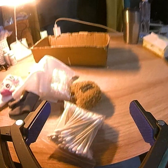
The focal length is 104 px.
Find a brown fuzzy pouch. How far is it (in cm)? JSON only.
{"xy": [87, 92], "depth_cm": 18.8}
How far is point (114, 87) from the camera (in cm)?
23.4
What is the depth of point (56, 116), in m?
0.18
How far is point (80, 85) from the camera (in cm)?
20.7
